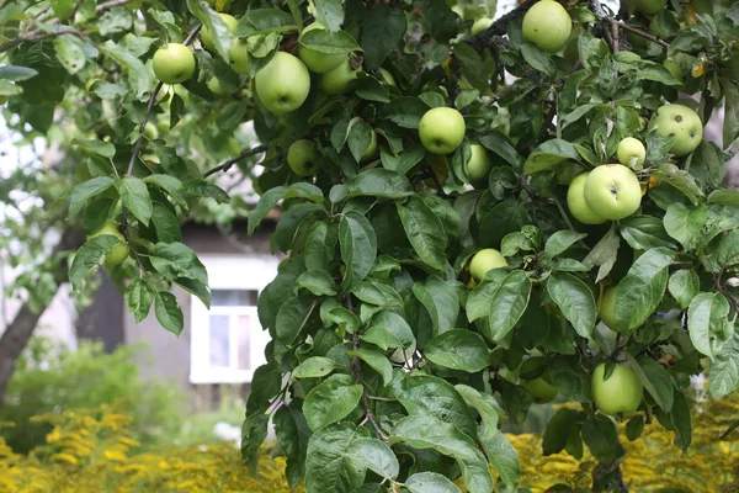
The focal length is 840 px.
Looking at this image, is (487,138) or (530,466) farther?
(530,466)

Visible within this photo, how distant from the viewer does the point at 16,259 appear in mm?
4012

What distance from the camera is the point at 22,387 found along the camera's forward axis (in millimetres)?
5770

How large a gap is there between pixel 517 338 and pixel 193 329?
21.8 feet

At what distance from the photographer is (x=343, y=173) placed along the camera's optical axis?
1.53 meters

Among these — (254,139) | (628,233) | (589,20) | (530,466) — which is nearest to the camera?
(628,233)

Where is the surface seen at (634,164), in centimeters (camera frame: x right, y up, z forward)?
(38, 12, 121)

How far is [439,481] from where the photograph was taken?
102 centimetres

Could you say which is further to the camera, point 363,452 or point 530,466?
point 530,466

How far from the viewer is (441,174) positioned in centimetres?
159

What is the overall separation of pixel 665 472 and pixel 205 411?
19.7 ft

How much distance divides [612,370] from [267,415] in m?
0.59

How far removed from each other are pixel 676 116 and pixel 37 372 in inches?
214

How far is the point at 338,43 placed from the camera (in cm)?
130

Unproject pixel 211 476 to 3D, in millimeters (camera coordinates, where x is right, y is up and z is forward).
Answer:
(-370, -536, 1966)

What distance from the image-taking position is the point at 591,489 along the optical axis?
6.17 ft

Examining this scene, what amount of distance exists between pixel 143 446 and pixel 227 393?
299cm

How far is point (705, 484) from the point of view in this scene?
2197 millimetres

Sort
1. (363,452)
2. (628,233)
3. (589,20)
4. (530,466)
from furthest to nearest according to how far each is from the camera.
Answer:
(530,466) → (589,20) → (628,233) → (363,452)

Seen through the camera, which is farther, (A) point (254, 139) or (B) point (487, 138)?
(A) point (254, 139)

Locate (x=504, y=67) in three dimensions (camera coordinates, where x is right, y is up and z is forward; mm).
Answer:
(269, 357, 1678)

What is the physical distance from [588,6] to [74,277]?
3.43 feet

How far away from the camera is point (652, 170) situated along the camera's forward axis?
48.4 inches
